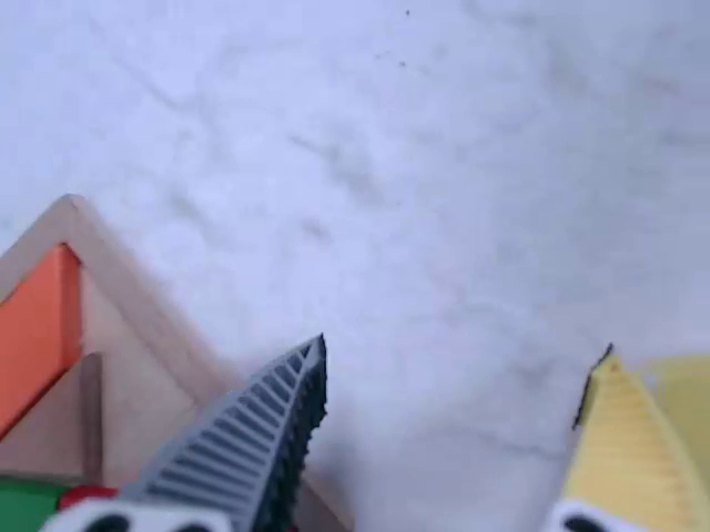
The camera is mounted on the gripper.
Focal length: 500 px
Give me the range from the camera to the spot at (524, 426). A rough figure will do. Depth: 136 millimetres.
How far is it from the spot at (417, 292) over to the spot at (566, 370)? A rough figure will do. Roughly 44 millimetres.
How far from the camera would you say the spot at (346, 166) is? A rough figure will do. It's 140 millimetres away.
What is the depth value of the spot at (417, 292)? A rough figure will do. Looks like 139 millimetres.
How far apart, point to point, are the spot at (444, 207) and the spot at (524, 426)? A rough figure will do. I get 63 millimetres.
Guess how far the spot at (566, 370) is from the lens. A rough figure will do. The spot at (566, 370) sits about 134 millimetres away.
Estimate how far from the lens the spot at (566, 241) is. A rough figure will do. Its depth is about 134 millimetres.
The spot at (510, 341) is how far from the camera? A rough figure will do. Maybe 136 millimetres.
